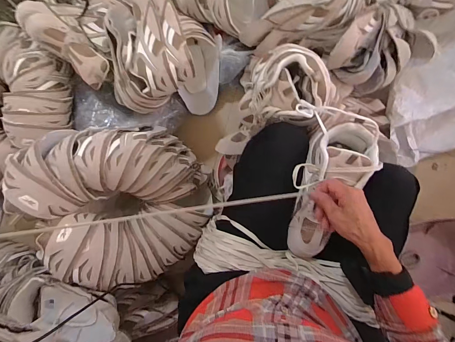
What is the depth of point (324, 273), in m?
0.465
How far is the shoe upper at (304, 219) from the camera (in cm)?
48.0
